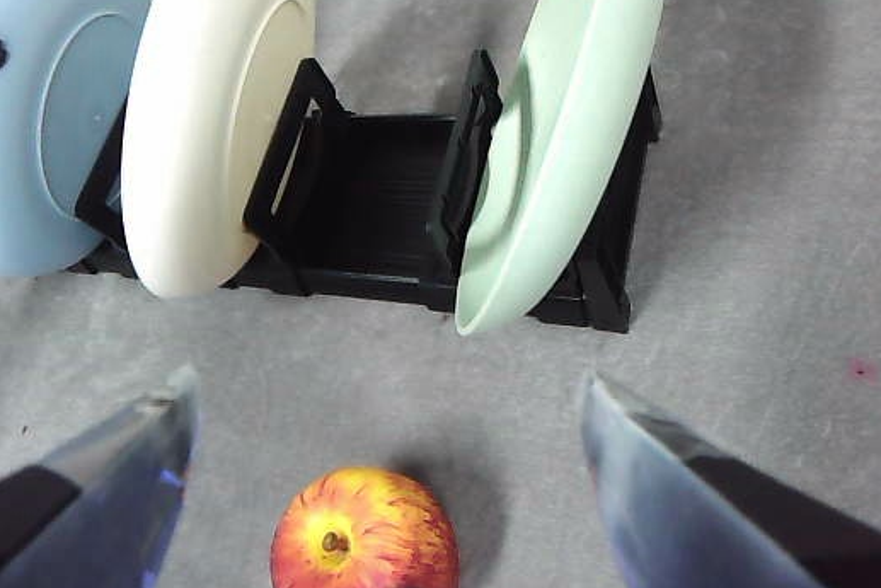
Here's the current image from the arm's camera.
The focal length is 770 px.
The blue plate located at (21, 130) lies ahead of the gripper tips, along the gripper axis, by twenty-five centimetres.
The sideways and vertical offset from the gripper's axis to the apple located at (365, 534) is one centimetre to the left and thirteen centimetres down.
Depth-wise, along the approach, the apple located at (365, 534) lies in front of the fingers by twelve centimetres.
